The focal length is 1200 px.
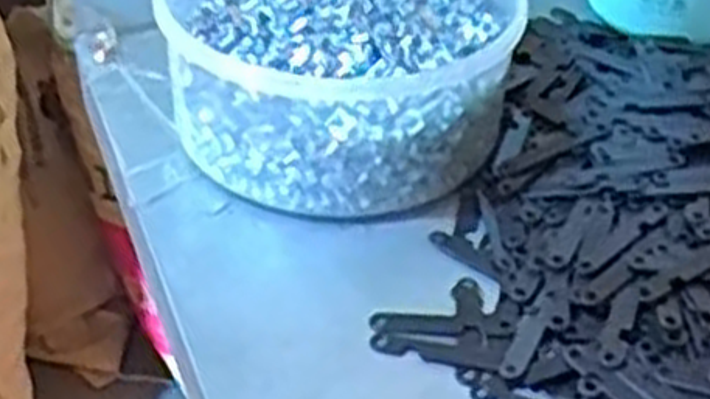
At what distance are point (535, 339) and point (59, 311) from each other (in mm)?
1203

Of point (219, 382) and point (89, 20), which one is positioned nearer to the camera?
point (219, 382)

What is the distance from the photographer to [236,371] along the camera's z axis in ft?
1.35

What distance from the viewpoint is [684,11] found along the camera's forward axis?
58.0cm

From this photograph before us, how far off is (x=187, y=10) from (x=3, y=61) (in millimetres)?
802

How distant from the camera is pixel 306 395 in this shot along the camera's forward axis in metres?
0.41

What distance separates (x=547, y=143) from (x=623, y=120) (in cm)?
3.5

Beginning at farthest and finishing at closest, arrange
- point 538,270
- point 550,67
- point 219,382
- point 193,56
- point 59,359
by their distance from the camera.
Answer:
point 59,359 → point 550,67 → point 193,56 → point 538,270 → point 219,382

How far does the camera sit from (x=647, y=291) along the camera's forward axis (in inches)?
16.75

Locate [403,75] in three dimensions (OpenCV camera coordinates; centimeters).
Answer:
(1.9, -4.9, 47.5)

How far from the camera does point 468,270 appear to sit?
45.8 centimetres

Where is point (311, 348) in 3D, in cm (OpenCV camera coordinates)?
(-1.5, 5.3, 42.1)

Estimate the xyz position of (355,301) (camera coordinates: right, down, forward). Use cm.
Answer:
(0.0, 3.8, 43.9)

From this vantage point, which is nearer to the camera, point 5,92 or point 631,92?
point 631,92

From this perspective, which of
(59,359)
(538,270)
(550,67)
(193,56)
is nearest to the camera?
(538,270)

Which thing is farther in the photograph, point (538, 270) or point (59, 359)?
point (59, 359)

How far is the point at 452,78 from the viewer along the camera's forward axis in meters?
0.47

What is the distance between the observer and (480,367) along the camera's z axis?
0.42 m

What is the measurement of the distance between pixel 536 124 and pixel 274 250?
5.28 inches

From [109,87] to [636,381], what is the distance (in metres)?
0.29

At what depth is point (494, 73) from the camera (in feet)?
1.57

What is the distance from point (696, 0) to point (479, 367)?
0.25m

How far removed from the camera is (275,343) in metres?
0.42
